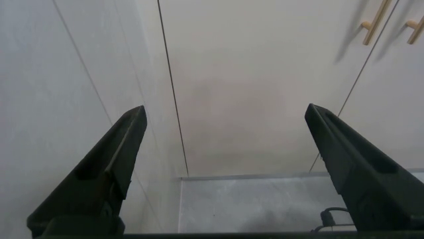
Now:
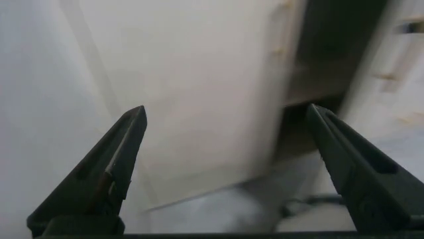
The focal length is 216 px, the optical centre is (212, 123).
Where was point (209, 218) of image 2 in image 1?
[238, 203]
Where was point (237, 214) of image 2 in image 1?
[268, 207]
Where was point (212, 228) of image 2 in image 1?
[240, 214]
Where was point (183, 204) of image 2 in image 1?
[215, 183]
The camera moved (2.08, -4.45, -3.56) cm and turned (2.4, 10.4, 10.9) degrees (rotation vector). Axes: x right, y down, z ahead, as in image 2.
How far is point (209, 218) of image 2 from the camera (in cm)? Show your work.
Match in image 1: (238, 203)
Lens distortion: small
With the camera's turn undone = (238, 203) rotated by (-2.4, -10.4, -10.9) degrees = (215, 210)
Shift in y = 210 − 218 = -8 px, too small to triangulate
Estimated depth ≈ 78.3 cm
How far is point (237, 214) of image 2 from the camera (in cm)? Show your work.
Match in image 1: (268, 207)
Lens distortion: small
With the camera's turn undone = (268, 207) rotated by (-2.4, -10.4, -10.9) degrees = (244, 206)
Shift in y = 206 − 214 = -8 px, too small to triangulate
Estimated depth ≈ 79.7 cm
